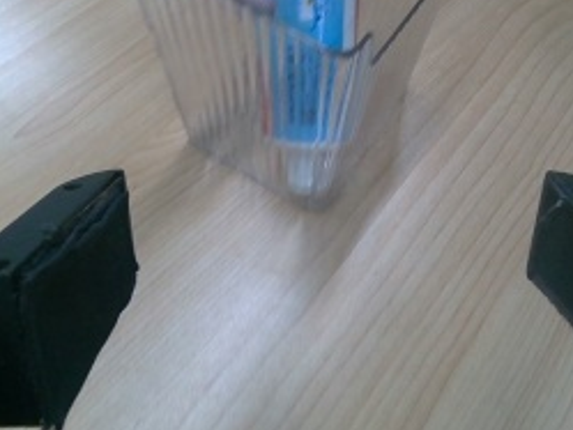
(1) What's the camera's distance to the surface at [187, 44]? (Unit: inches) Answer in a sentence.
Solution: Measured from the camera, the surface at [187, 44] is 7.4 in away.
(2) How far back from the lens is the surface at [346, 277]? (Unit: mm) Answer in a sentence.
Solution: The surface at [346, 277] lies at roughly 222 mm from the camera.
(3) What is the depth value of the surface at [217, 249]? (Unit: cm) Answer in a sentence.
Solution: Along the camera's viewing axis, the surface at [217, 249] is 22.8 cm out.
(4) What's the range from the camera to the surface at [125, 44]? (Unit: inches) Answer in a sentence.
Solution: Looking through the camera, the surface at [125, 44] is about 11.3 in away.
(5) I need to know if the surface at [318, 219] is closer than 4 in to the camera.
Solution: no
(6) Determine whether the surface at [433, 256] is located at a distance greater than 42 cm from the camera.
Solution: no
